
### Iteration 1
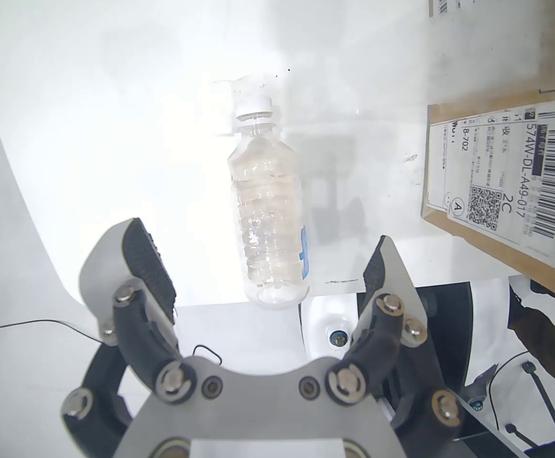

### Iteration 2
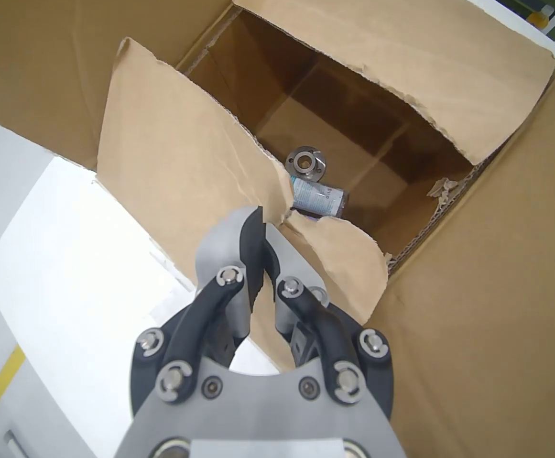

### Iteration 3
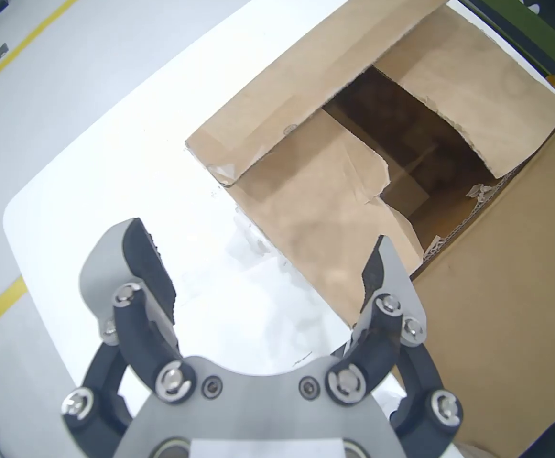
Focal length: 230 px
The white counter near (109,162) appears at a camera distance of 40.1 cm.
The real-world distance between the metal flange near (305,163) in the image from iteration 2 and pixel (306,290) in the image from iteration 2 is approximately 25.6 cm.
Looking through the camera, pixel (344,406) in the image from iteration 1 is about 5.6 cm away.
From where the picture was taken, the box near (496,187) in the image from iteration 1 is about 14.0 cm away.
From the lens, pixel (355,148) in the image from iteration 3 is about 20.4 cm away.
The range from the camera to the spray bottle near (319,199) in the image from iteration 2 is 27.9 cm.
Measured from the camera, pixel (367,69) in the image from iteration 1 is 19.6 cm away.
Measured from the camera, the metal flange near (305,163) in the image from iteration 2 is 31.6 cm away.
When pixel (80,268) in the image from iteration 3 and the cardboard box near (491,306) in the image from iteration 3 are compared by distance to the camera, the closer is the cardboard box near (491,306) in the image from iteration 3.
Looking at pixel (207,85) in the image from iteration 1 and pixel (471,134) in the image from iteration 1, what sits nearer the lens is pixel (471,134) in the image from iteration 1.
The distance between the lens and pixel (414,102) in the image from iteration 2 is 15.4 cm.
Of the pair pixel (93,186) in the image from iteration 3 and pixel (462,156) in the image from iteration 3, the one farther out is pixel (93,186) in the image from iteration 3.
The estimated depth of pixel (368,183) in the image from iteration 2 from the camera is 31.2 cm.
